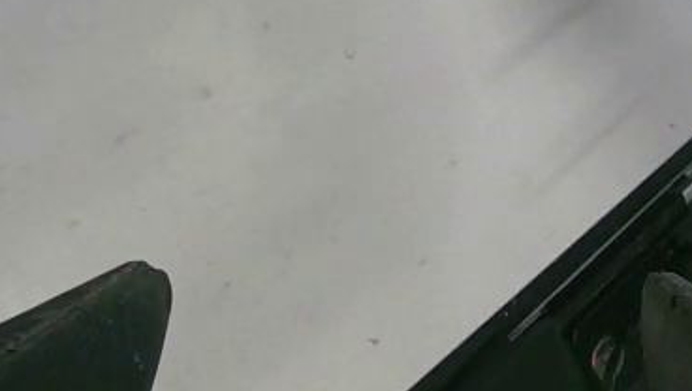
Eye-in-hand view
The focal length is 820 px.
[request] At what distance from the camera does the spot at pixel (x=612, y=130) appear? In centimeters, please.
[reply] 51.5cm
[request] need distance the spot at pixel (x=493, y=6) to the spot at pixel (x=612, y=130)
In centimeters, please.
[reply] 12.4cm
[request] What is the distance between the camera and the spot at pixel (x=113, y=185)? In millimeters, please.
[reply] 360mm
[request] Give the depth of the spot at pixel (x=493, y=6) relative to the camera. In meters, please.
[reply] 0.458m
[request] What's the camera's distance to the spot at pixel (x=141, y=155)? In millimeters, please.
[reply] 366mm
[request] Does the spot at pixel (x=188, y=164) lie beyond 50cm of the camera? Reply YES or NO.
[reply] NO
